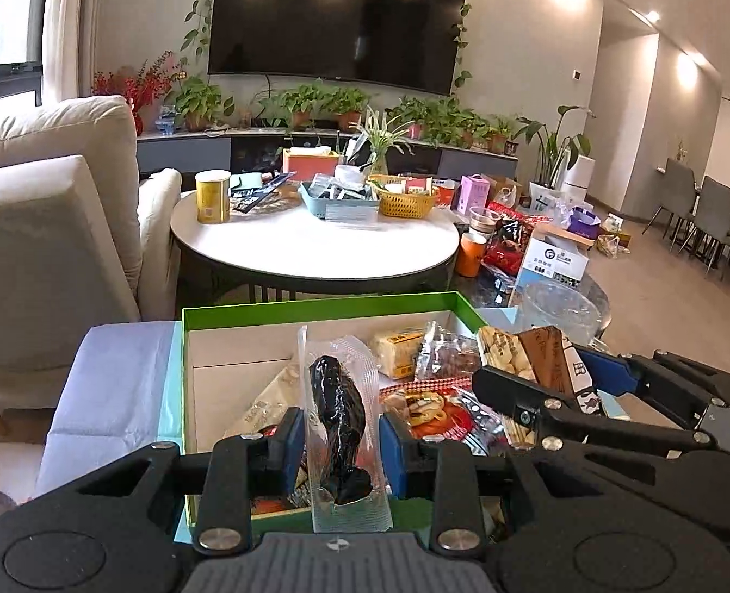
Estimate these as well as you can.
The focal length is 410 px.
<question>what is distance of the green box near (317,305) to the camera</question>
<answer>36.9 cm, roughly.</answer>
<question>The green box near (317,305) to the beige armchair near (12,244), how far?</question>
<answer>That's roughly 42.1 cm.</answer>
<question>Any idea how far the dark snack near (339,412) is from the point at (222,505)?</question>
<answer>I'd say 8.1 cm.</answer>
